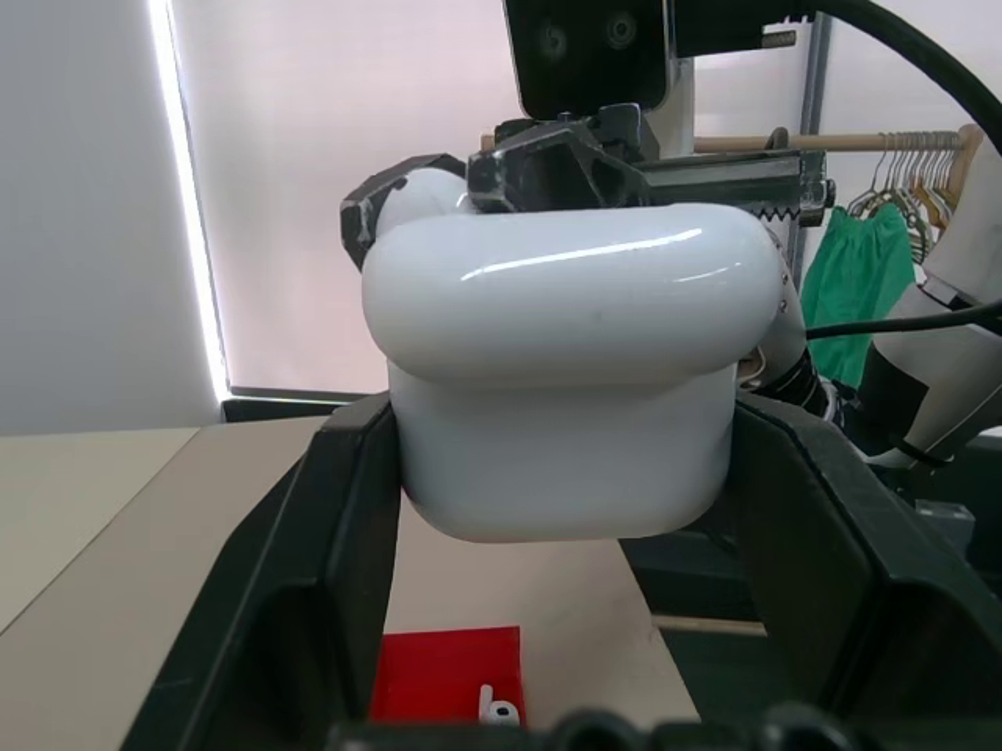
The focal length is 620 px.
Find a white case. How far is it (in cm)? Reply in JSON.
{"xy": [572, 366], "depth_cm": 7.4}
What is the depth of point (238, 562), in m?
0.064
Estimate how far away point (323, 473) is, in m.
0.072
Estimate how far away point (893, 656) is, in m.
0.062
